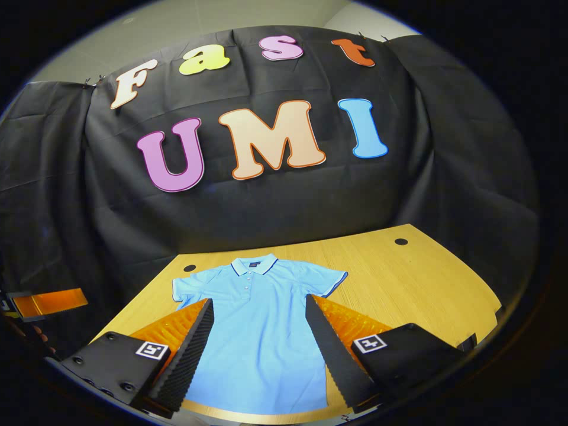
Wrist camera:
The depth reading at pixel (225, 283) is 0.57 metres.
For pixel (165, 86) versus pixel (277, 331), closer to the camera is pixel (277, 331).
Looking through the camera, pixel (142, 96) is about 0.49 metres away.
